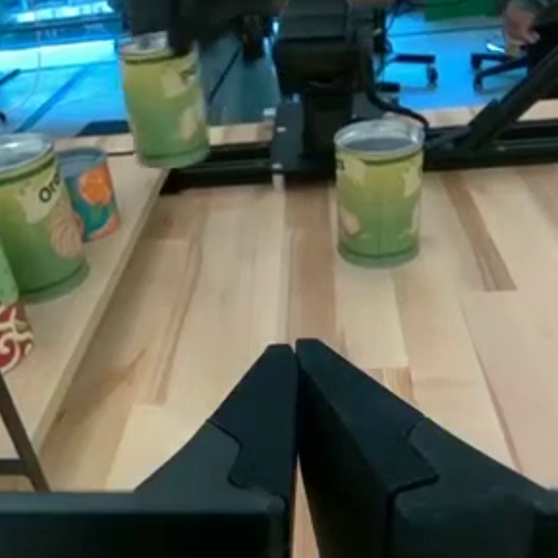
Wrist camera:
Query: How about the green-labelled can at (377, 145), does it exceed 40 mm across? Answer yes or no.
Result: yes
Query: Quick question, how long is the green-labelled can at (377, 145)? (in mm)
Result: 115
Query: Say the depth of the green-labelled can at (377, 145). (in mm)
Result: 468
